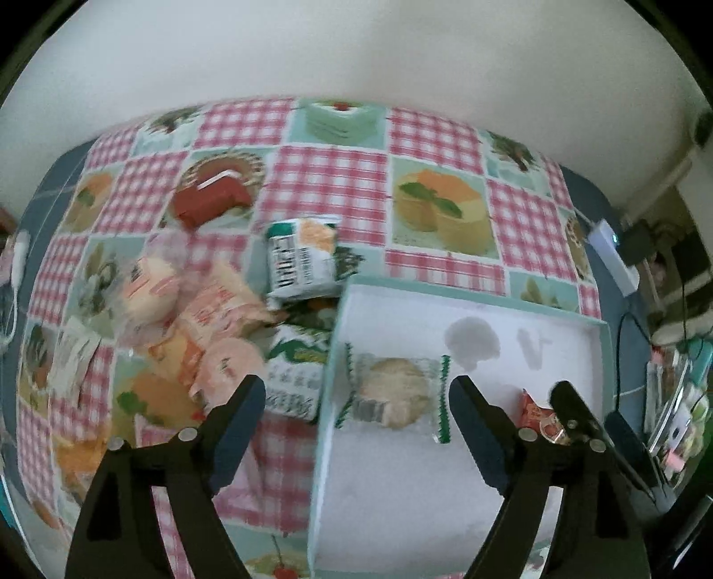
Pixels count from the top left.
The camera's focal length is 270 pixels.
Input: How big is the depth gap between pixel (424,232) and pixel (355,493)?
Output: 8 centimeters.
Input: camera to pixel (223,474) distance pls
Output: 6 centimeters.
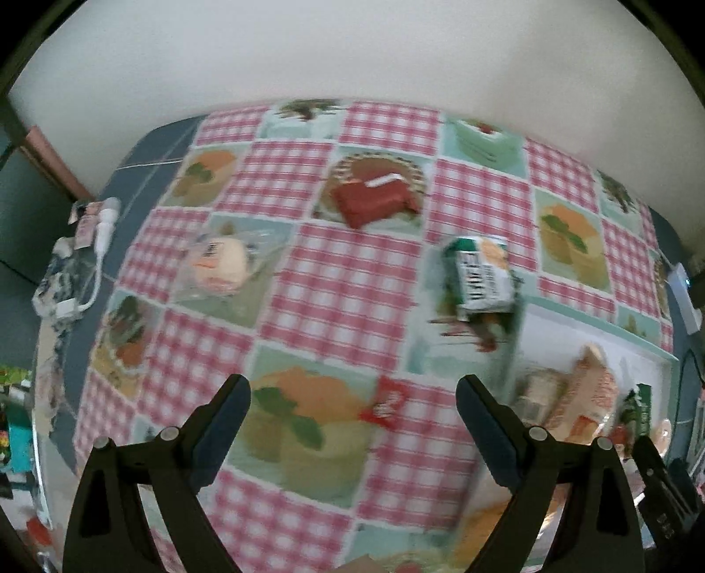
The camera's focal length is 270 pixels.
Input: How big is the depth gap between pixel (142,235) and pixel (485,480)?
Output: 13 centimeters.
Input: camera to pixel (436,437) distance pls
Output: 19 centimeters.
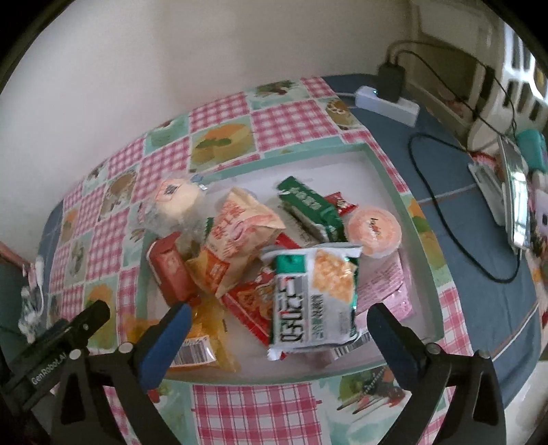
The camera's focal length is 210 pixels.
Input: How big is the depth gap between pixel (448,207) and pixel (201,333)?
Output: 4 centimeters.
Input: camera to pixel (386,402) distance pls
Output: 13 centimeters.
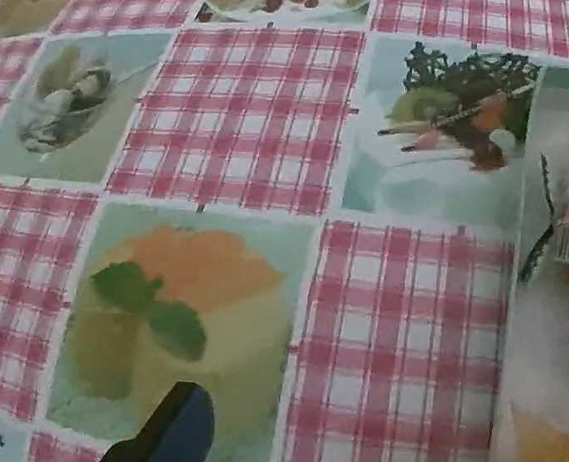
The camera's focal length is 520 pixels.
Input: How big is the depth gap between pixel (139,258) and pixel (475,395)?
Output: 6 centimeters.
Input: camera to pixel (153,110) distance pls
Output: 29 centimeters.
